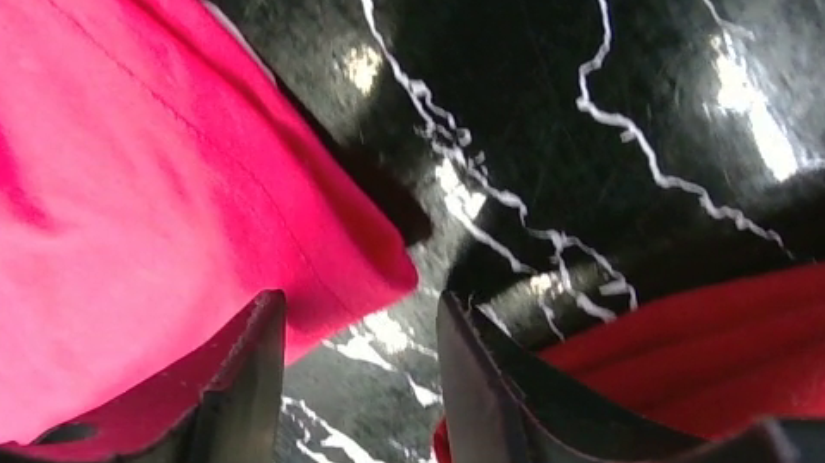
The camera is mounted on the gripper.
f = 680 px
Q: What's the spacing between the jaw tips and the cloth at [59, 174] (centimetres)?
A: about 7.8 centimeters
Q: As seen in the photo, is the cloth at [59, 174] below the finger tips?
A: no
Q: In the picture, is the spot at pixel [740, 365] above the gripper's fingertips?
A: no
